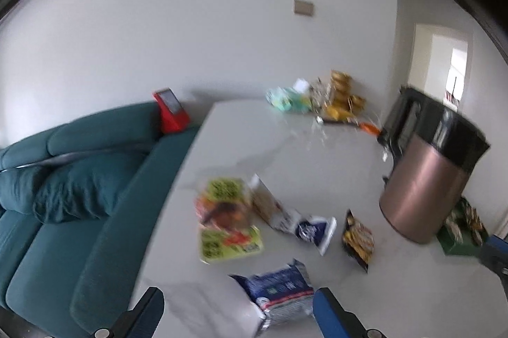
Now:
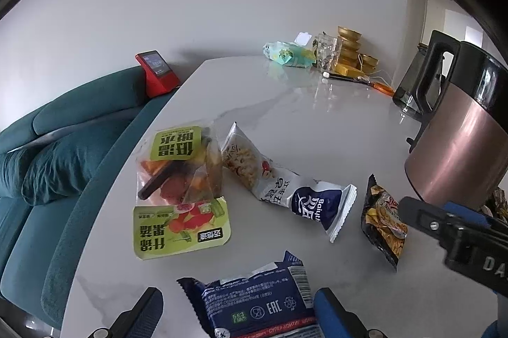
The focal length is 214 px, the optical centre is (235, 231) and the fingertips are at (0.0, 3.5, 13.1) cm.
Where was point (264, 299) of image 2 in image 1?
[286, 282]
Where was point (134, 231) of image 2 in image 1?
[199, 245]
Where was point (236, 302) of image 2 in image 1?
[269, 283]
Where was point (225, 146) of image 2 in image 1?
[252, 192]
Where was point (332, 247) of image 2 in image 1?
[322, 258]
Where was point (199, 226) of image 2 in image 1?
[242, 242]
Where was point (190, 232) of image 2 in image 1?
[237, 246]
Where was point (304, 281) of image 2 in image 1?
[305, 273]
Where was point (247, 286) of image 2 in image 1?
[274, 276]
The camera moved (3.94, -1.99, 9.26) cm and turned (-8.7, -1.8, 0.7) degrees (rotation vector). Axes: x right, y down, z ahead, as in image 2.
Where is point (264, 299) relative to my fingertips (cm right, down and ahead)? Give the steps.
Same point in image 1: (286, 282)
Lens distortion: small
With the camera's turn undone = (286, 282) rotated by (8.7, 1.8, -0.7) degrees = (292, 248)
Parallax in y = 248 − 299 = -51 px
Pixels from centre = 248 − 231 = 17 px
Depth = (focal length × move down − pixels from centre × move ahead) / parallax = (214 × (-1.99) − 17 × 9.26) / (-51) = (-425.86 − 157.42) / (-51) = -583.28 / (-51) = 11.4 cm
Right of the camera ≈ 1.6 cm
Down from the camera ≈ 3.8 cm
Offset = (right, down, depth) − fingertips = (1.6, 3.8, 11.4) − (0.0, 3.5, 13.1) = (1.6, 0.3, -1.7) cm
Would the fingertips close on that exact spot? yes
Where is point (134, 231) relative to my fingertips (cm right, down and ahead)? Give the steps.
Same point in image 1: (199, 245)
Lens distortion: too large to triangulate
Depth by eye ≈ 13.6 cm
Right of the camera ≈ -7.0 cm
Down from the camera ≈ 0.0 cm
Offset = (right, down, depth) − fingertips = (-7.0, 0.0, 13.6) − (0.0, 3.5, 13.1) = (-7.0, -3.5, 0.5) cm
Would the fingertips close on that exact spot? no
